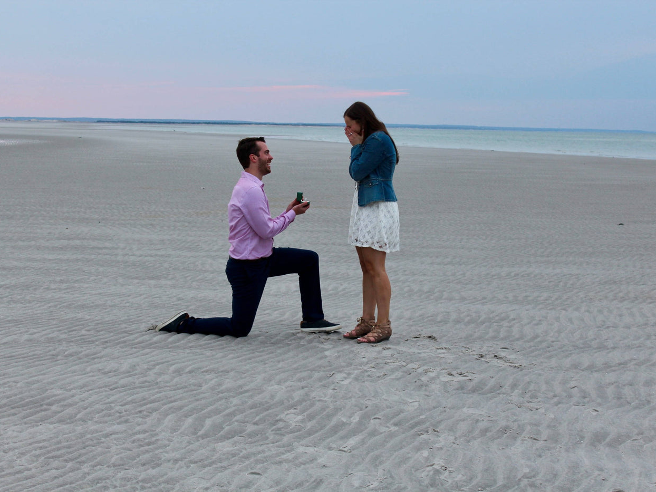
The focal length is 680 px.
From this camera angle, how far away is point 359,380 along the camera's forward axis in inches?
188

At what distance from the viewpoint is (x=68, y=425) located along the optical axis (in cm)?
397

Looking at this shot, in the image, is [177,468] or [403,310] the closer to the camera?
[177,468]

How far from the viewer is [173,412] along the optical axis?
166 inches

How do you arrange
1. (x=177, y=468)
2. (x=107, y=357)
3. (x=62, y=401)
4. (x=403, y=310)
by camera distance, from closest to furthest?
(x=177, y=468)
(x=62, y=401)
(x=107, y=357)
(x=403, y=310)

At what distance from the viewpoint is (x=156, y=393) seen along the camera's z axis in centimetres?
451

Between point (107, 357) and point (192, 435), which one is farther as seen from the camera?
point (107, 357)

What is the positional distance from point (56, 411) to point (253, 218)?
79.0 inches

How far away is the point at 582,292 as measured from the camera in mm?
7699

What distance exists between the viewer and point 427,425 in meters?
4.14

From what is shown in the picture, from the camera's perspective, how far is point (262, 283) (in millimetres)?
5577

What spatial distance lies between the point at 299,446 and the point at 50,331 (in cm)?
299

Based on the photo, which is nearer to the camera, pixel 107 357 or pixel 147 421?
pixel 147 421

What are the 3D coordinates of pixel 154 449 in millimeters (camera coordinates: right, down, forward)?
(-957, 1118, 3745)

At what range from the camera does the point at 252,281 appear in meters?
5.51

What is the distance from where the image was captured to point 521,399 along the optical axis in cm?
457

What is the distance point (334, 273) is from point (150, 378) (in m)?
4.20

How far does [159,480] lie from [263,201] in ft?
8.21

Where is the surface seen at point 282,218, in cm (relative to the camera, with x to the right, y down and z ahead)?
(-35, -22, 537)

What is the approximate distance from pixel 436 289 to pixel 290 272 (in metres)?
2.63

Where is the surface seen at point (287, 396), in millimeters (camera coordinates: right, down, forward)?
(-267, 994, 4515)

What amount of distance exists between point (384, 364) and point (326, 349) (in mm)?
581

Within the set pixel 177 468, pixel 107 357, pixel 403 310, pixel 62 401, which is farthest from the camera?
pixel 403 310
